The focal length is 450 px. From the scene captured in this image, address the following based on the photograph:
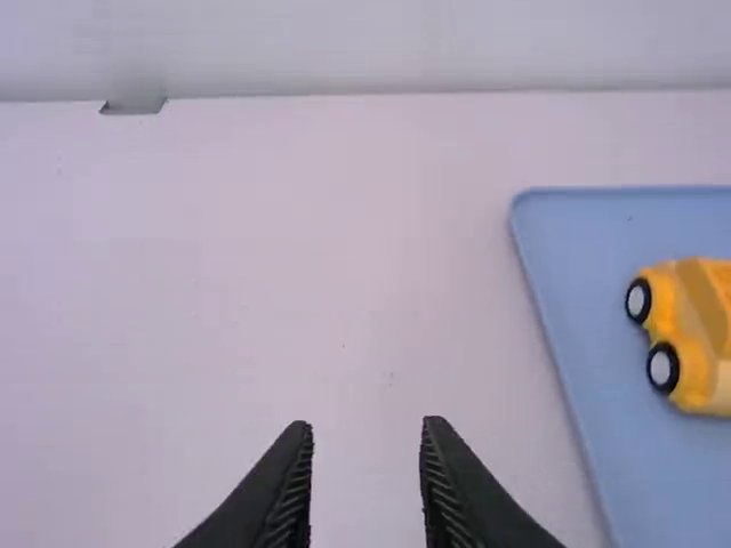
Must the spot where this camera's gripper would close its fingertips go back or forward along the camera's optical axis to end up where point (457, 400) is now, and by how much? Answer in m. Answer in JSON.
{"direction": "forward", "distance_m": 0.166}

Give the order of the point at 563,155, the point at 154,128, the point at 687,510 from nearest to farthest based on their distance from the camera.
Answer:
1. the point at 687,510
2. the point at 563,155
3. the point at 154,128

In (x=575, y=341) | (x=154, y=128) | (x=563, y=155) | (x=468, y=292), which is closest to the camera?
(x=575, y=341)

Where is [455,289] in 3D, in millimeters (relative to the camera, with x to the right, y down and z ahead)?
(62, 7, 315)

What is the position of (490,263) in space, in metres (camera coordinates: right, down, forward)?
(0.091, -0.012, 0.330)

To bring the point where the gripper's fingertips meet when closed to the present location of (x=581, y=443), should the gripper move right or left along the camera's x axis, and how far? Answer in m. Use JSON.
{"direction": "right", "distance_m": 0.116}

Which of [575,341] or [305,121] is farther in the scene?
[305,121]

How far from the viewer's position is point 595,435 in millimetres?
243

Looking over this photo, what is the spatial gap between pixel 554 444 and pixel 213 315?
224mm

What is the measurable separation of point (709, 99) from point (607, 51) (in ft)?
0.413

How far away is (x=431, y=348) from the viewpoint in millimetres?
283

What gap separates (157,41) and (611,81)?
0.503 m

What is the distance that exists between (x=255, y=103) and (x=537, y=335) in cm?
38.0

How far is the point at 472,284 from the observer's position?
1.039 feet

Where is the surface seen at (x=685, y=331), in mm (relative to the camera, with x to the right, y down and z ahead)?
(174, 29, 242)

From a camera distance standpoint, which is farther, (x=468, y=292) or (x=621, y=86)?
(x=621, y=86)

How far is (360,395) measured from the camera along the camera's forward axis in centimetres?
26.3

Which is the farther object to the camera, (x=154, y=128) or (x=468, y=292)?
(x=154, y=128)

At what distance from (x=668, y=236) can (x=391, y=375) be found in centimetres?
24.5

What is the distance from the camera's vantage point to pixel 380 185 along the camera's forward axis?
0.390 metres

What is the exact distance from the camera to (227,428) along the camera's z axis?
0.823 feet

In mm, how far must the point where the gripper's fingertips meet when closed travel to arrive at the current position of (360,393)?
172

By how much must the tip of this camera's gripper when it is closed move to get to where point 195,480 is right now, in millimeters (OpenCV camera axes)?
(-90, 70, 138)

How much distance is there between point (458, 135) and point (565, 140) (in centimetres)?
10.4

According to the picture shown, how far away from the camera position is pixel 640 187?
1.209 feet

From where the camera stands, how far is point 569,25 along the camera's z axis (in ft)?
1.516

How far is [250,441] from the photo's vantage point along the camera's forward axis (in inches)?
9.70
